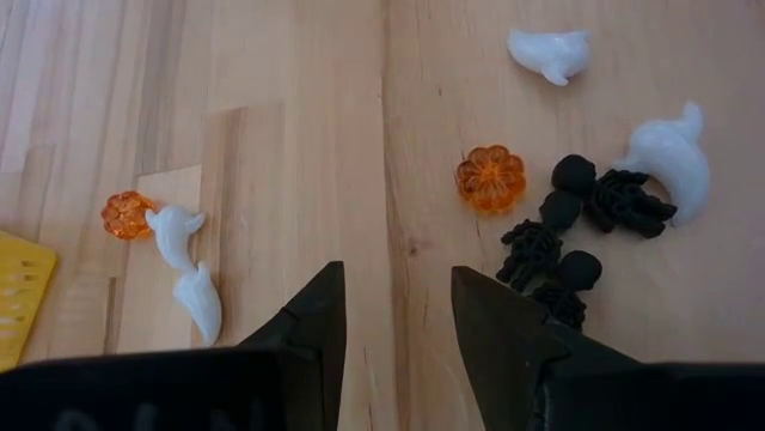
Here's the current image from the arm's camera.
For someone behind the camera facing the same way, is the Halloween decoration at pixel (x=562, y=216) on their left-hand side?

no

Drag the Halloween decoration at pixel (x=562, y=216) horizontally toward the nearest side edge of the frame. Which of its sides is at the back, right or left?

left

